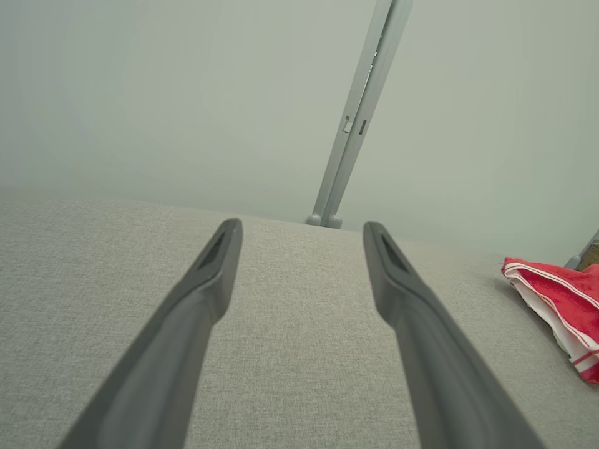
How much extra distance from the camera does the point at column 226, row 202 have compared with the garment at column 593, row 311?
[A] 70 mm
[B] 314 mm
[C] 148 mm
B
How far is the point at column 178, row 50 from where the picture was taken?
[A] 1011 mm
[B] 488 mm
B
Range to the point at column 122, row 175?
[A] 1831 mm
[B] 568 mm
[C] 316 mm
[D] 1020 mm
B
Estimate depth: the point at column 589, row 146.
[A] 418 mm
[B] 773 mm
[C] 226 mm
B
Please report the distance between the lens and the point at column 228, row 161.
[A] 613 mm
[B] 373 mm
A
